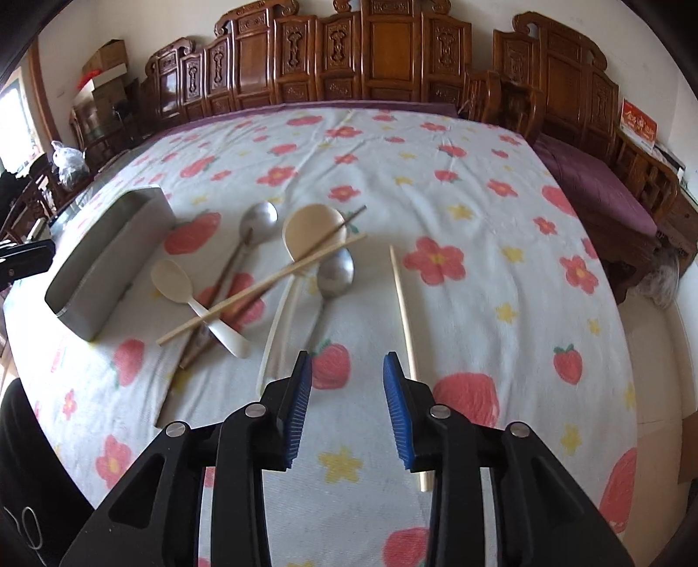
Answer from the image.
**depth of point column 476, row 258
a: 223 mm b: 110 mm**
a

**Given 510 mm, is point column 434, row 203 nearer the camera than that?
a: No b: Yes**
b

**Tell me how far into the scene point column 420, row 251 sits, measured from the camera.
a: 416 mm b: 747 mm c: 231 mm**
c

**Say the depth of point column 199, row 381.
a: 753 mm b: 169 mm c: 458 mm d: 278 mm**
b

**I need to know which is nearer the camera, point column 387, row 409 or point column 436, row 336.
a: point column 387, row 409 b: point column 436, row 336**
a

